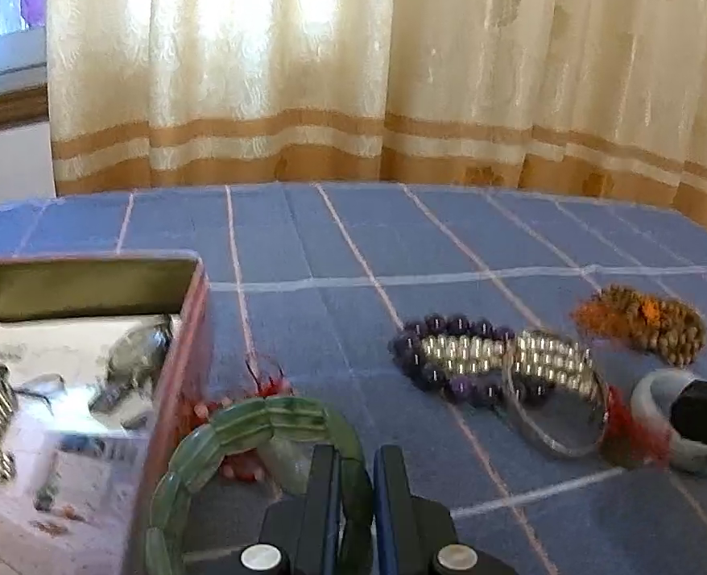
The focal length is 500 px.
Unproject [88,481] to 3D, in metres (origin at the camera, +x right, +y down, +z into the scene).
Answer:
(-0.106, 0.074, 0.165)

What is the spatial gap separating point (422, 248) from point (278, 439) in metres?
0.277

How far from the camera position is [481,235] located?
1.374 feet

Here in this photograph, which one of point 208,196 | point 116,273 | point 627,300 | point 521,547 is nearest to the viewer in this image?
point 521,547

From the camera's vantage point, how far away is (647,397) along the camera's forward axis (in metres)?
0.221

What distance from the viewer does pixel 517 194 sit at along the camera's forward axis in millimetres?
545

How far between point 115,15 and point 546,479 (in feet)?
2.648

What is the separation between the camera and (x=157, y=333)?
23.1 centimetres

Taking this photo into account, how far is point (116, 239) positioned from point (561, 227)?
412mm

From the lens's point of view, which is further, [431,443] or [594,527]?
[431,443]

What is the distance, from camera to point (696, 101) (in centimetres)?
98.7

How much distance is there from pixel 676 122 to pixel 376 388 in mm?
1206

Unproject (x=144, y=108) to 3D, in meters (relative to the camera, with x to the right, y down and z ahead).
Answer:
(-0.338, -0.298, 0.722)

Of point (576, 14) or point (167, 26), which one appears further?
point (576, 14)

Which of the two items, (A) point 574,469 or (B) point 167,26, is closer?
(A) point 574,469

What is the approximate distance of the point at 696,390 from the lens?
0.147 m

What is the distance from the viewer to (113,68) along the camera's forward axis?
664mm

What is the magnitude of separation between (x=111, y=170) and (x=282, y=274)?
56.7cm

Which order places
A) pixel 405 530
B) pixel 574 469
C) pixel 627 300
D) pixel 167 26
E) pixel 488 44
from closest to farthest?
pixel 405 530 < pixel 574 469 < pixel 627 300 < pixel 167 26 < pixel 488 44

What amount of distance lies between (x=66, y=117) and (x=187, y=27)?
0.745 ft

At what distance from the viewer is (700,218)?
3.663ft

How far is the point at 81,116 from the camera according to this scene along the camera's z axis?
65.3 centimetres

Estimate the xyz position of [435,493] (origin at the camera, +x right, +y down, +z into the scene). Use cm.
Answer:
(3.2, 8.0, 18.0)
